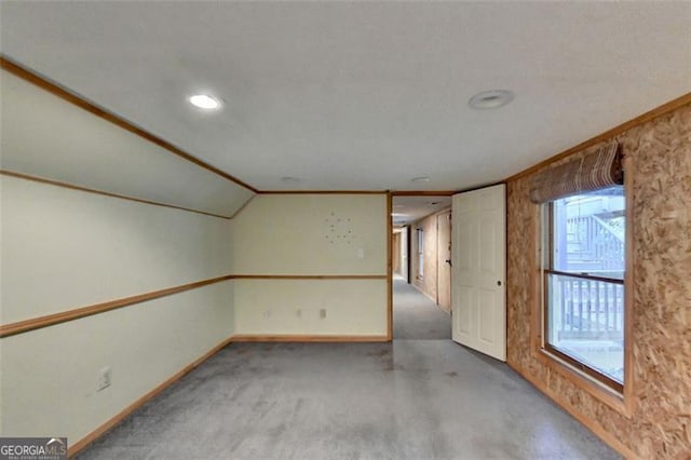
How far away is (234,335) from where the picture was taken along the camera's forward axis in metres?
4.13

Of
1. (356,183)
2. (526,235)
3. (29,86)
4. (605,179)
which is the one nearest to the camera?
(29,86)

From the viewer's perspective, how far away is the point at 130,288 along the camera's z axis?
2.38m

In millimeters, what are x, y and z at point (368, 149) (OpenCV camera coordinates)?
(176, -609, 2281)

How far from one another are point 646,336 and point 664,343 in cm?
10

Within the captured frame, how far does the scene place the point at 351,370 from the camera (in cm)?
313

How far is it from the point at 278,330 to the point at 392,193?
2454 mm

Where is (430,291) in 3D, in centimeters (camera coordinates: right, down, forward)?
(207, 149, 736)

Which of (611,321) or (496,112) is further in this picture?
(611,321)

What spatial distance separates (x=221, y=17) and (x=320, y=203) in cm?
323

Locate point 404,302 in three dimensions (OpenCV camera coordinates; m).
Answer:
(1.34, 1.66, 6.84)

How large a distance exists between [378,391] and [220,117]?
2507 mm

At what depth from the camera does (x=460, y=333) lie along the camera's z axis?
12.9 ft

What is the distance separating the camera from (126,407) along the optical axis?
2281 mm

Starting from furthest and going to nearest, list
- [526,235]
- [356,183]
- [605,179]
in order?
[356,183], [526,235], [605,179]

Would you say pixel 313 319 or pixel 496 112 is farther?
pixel 313 319

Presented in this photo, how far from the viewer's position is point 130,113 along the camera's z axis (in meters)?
1.67

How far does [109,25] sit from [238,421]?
7.98 ft

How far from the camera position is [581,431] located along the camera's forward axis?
2.11 metres

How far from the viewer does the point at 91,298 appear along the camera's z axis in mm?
2045

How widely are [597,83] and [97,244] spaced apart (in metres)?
3.05

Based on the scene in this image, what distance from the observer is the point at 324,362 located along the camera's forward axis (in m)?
3.37

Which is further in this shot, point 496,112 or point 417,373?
point 417,373
